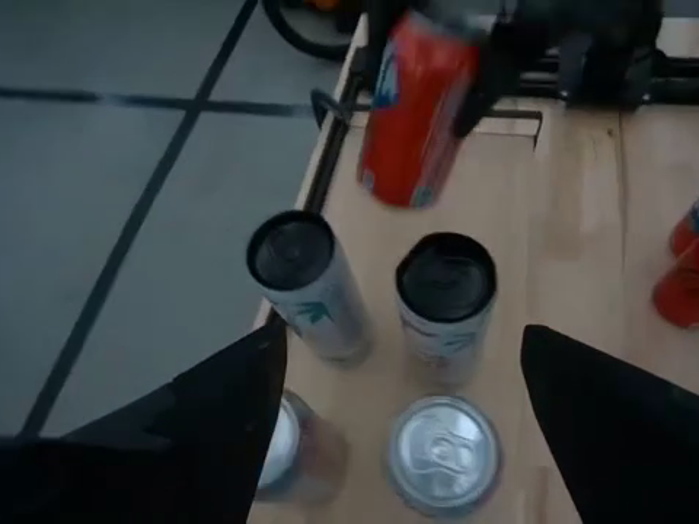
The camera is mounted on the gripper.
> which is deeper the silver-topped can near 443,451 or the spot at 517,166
Of the silver-topped can near 443,451 and the spot at 517,166, the one farther from the camera is the spot at 517,166.
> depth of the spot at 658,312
Looking through the camera, the spot at 658,312 is about 51.2 cm away.
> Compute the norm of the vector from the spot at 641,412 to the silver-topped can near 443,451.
The direct distance between the spot at 641,412 and the silver-topped can near 443,451 works out to 18.8 cm.
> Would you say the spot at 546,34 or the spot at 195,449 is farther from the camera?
Between the spot at 195,449 and the spot at 546,34, the one that lies farther from the camera is the spot at 546,34.
